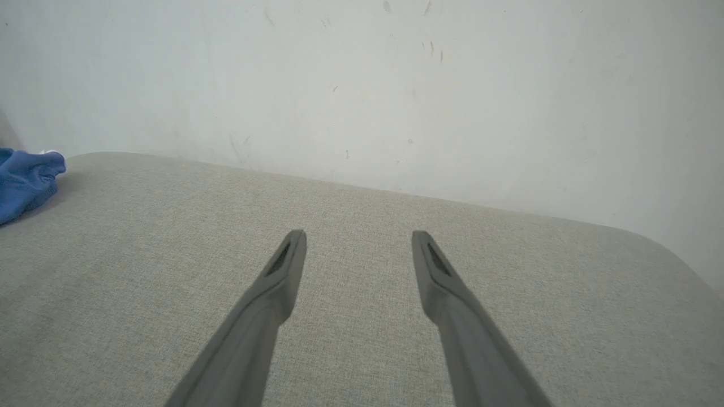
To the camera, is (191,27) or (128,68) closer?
(191,27)

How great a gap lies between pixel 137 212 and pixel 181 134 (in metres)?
0.362

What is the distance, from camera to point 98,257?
0.901 feet

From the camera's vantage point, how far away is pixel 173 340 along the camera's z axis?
214 mm

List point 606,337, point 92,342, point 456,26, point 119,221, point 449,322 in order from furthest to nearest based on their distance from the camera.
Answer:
point 456,26, point 119,221, point 606,337, point 92,342, point 449,322

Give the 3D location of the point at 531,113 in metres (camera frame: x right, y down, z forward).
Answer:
(0.292, -0.152, 0.469)

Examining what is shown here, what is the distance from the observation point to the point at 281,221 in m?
0.344

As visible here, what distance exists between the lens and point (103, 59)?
1.834 feet

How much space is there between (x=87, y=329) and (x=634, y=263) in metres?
0.597

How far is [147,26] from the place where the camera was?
1.661ft

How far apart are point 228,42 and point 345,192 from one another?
1.162ft

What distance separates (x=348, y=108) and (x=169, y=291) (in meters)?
0.405

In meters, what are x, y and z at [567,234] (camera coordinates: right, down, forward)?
(0.297, 0.046, 0.392)

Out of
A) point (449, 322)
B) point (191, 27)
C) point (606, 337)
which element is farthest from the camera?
point (191, 27)

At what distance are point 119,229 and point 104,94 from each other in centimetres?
50.6

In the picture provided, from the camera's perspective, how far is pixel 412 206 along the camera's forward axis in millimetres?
414

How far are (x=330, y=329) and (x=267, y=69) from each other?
0.473m

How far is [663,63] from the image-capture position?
392 mm

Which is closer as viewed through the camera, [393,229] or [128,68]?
[393,229]

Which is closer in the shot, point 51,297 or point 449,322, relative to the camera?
point 449,322

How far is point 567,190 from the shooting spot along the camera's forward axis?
0.534 meters

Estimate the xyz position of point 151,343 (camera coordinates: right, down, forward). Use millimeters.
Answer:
(-161, 110, 212)

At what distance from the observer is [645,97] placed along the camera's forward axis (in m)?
0.422
